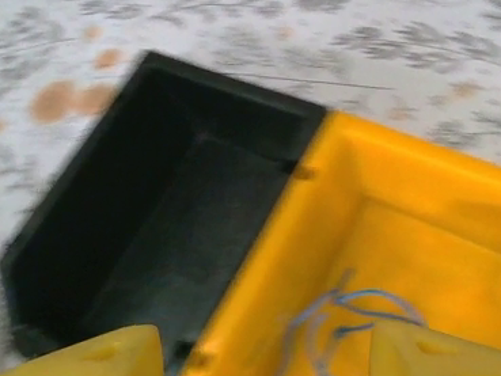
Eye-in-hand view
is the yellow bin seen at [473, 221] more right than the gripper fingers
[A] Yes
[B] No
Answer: A
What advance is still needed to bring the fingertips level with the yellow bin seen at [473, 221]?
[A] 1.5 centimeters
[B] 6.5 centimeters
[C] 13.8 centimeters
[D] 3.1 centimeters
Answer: C
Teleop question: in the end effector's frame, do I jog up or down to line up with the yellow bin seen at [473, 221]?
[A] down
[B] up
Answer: A
